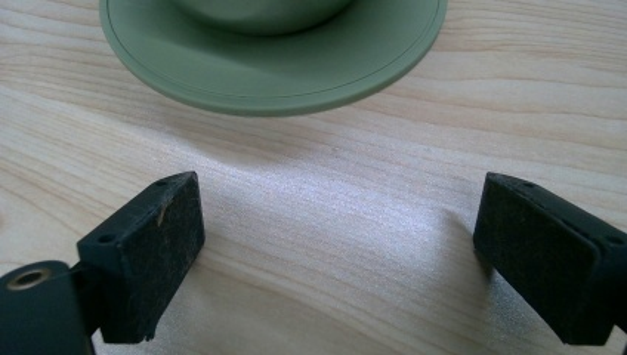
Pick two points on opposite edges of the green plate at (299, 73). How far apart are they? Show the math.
True size ≈ 12.4 cm
Edge pixels: (119, 57), (422, 57)
Apparent size = 422 - 119 = 303 px
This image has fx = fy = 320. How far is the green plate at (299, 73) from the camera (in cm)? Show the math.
Depth = focal length · true size / apparent size = 320 · 12.4 / 303 = 13.1 cm
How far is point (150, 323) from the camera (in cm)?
6.3
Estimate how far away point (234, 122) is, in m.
0.120
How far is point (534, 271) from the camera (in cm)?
7.0
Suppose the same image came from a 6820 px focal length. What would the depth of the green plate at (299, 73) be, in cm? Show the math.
Depth = focal length · true size / apparent size = 6820 · 12.4 / 303 = 279.1 cm
